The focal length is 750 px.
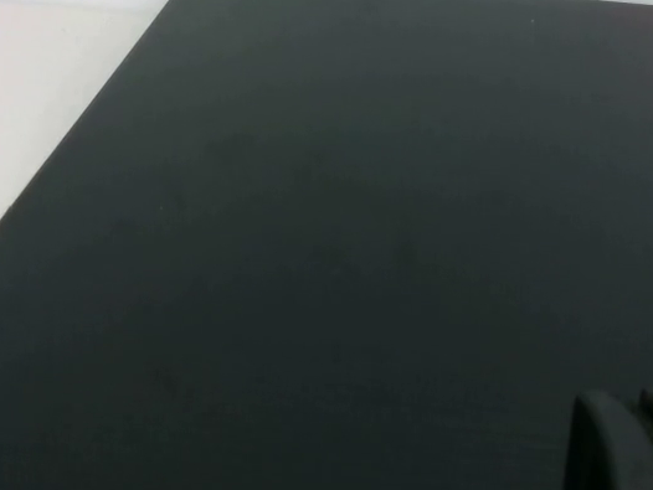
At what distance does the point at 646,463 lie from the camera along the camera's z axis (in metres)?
0.089

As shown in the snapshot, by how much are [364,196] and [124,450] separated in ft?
0.516

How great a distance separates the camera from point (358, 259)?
0.307 metres

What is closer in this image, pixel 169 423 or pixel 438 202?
pixel 169 423

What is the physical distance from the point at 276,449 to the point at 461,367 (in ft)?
0.237

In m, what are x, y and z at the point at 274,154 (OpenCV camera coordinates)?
(-0.025, -0.044, 0.362)

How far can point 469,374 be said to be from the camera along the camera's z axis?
26.2cm

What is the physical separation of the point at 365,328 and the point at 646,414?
17.8 cm

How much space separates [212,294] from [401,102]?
6.85 inches

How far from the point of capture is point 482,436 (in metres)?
0.243

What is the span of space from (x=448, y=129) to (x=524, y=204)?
0.067m

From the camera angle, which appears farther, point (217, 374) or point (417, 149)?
point (417, 149)

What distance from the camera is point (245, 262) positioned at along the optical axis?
0.994 feet

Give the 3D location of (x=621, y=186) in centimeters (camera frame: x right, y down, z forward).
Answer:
(13.9, -2.8, 35.4)

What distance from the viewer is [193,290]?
0.289 metres

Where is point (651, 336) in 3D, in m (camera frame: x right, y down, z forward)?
(0.121, 0.034, 0.280)

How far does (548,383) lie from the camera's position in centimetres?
26.0

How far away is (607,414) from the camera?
0.101 m

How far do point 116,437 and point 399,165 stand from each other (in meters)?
0.188

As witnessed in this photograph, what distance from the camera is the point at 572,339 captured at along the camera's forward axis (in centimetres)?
27.7
